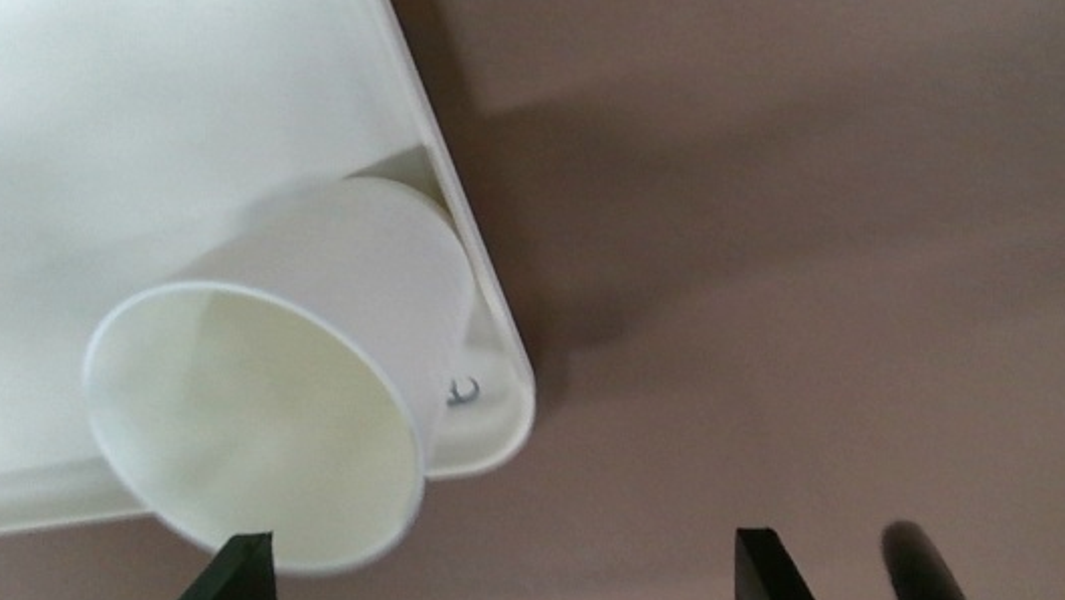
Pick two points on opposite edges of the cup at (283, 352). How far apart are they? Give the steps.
True span ≈ 7.5 cm
Edge pixels: (224, 246), (391, 544)
Apparent span = sqrt((391 - 224)^2 + (544 - 246)^2) = 342 px
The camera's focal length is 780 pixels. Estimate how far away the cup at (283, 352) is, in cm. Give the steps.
Depth = focal length * true span / apparent span = 780 * 7.5 / 342 = 17.1 cm
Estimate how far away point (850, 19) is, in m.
0.187
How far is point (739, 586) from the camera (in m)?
0.143
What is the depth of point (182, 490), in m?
0.178
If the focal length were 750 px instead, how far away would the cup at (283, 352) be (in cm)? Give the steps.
Depth = focal length * true span / apparent span = 750 * 7.5 / 342 = 16.4 cm
